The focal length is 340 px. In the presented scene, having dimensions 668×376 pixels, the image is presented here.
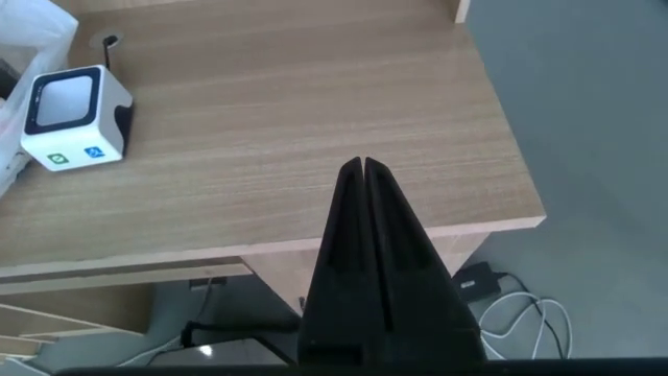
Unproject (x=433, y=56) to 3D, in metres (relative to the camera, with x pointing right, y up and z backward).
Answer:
(0.149, 0.192, -0.499)

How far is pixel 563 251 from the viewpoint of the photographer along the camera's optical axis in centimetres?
109.5

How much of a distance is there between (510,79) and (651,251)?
2.729 ft

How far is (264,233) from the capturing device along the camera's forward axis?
0.365 metres

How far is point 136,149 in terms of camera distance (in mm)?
428

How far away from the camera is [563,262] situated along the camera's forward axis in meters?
1.075

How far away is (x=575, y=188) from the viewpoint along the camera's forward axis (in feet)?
3.980

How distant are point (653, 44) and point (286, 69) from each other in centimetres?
189.8

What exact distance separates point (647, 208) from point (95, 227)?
61.29 inches

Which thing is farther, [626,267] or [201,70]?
[626,267]

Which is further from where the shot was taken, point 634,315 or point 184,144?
point 634,315

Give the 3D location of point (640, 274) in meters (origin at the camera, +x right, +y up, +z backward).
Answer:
(0.955, -0.269, -1.046)

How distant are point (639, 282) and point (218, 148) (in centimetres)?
128.7

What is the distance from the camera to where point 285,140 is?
1.399 feet

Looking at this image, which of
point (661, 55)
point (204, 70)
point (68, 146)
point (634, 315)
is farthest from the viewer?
point (661, 55)

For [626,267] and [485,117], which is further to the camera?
[626,267]

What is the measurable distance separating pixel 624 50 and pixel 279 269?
77.10 inches

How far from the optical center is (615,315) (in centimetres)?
98.9

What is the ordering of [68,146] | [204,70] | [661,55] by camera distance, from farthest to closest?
[661,55], [204,70], [68,146]

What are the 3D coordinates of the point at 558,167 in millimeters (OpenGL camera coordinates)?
(844, 74, -1260)

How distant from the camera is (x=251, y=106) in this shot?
1.503ft

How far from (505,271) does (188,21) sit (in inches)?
42.56

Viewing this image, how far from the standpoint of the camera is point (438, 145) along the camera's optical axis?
0.422m
